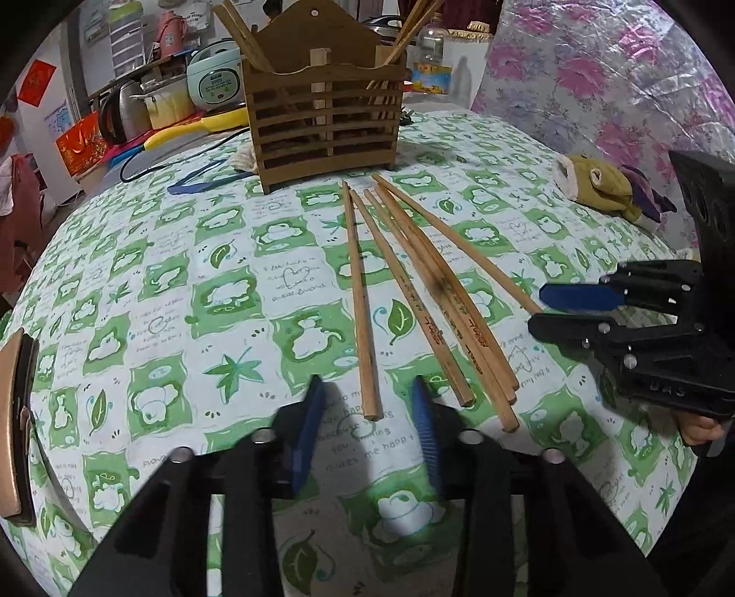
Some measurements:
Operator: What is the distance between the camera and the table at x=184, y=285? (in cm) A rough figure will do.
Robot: 16 centimetres.
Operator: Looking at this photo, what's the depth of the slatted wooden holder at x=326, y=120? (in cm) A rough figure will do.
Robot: 21 centimetres.
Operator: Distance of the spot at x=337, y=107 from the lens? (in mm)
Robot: 201 millimetres.
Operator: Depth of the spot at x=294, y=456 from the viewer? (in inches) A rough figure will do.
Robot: 3 inches.
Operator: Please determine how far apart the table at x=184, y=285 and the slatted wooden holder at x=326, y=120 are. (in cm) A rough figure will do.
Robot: 18 centimetres.
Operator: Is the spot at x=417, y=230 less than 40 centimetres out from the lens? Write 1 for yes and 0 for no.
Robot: 1
